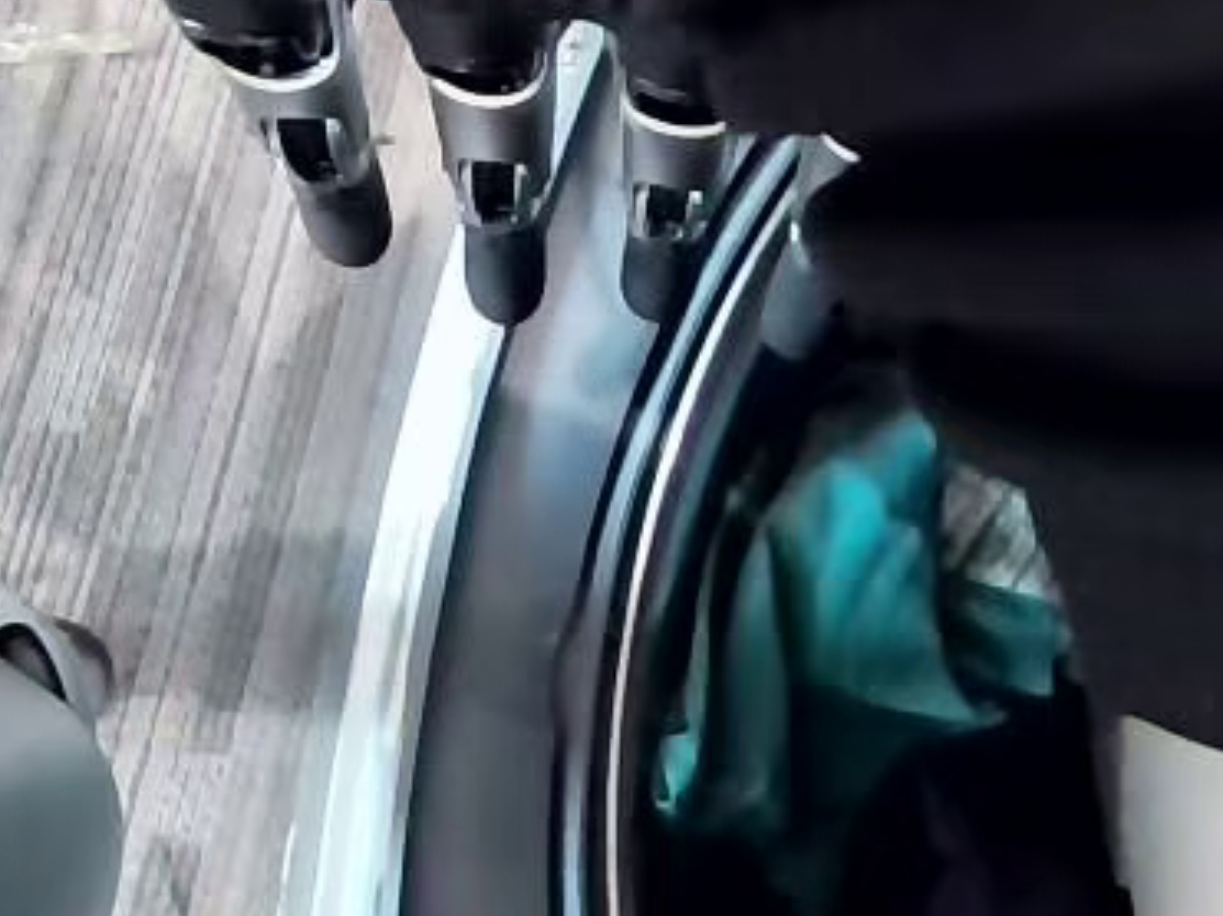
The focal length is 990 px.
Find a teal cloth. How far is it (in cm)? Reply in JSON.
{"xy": [842, 654], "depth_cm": 33.6}
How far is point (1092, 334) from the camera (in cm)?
6.2
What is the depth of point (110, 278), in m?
0.55
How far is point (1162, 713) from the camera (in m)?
0.09
